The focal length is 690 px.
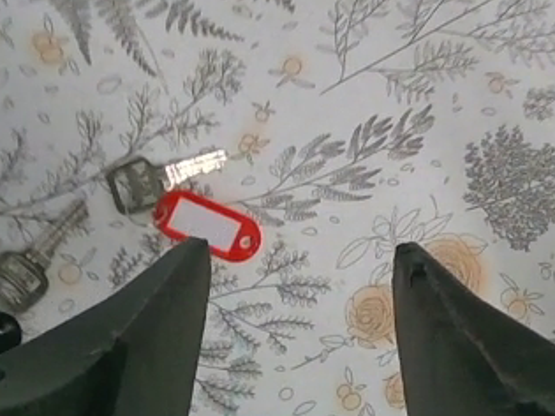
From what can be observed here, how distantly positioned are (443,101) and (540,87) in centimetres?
5.7

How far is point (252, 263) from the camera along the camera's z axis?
0.313 metres

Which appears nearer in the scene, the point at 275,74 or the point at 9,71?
the point at 9,71

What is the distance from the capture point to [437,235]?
13.17 inches

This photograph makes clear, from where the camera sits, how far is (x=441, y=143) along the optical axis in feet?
1.096

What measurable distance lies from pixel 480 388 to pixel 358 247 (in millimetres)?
249

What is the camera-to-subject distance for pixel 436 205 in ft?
1.096

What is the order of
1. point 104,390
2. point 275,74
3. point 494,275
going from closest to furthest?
point 104,390 → point 275,74 → point 494,275

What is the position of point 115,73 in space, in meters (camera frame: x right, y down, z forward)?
(-0.070, -0.059, 0.297)

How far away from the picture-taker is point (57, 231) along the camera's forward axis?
29.3cm

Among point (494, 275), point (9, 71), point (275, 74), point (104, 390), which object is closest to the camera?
point (104, 390)

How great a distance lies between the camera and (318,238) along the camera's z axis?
1.050 feet

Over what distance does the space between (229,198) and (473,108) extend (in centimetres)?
13.1

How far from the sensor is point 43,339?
0.094 m

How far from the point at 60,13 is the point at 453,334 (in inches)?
9.88

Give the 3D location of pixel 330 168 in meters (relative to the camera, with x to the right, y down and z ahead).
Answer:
(0.025, -0.019, 0.321)

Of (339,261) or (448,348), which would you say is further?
(339,261)

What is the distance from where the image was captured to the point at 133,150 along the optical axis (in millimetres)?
300

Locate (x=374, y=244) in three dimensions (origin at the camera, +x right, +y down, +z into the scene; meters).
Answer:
(0.046, 0.017, 0.327)

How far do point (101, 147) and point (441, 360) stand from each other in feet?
0.749

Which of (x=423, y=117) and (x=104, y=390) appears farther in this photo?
(x=423, y=117)

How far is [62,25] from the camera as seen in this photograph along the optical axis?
0.959ft

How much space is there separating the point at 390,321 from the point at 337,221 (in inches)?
2.17
